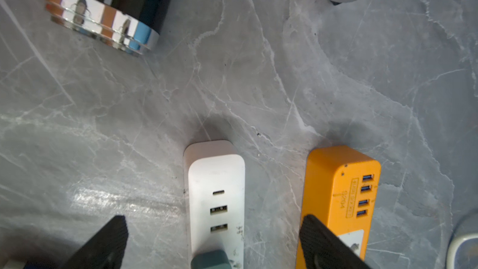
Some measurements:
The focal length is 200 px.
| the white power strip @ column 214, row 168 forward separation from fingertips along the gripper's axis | 42 mm |
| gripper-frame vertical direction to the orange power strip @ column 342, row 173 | down |
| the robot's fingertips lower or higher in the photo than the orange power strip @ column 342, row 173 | lower |
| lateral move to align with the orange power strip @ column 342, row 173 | right by 100 mm |
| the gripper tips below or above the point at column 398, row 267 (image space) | above |
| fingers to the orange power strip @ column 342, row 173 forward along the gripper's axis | 59 mm |
